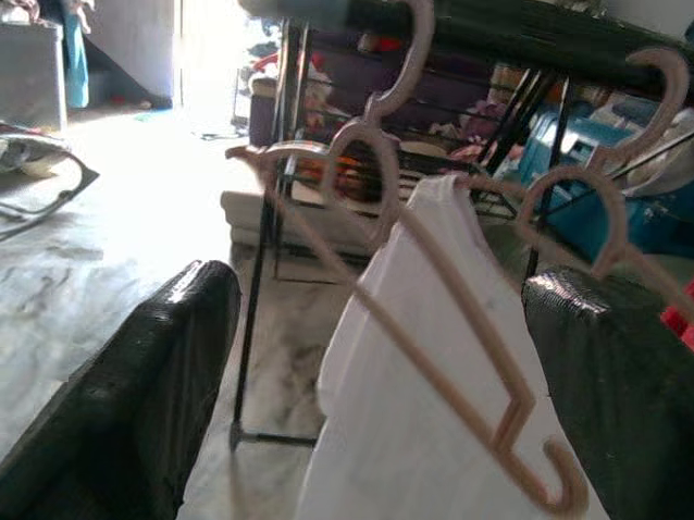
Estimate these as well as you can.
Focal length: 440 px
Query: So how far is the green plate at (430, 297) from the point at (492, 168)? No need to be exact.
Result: I'd need a view that shows the green plate, and this one doesn't.
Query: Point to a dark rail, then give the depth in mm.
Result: (520, 31), 253mm
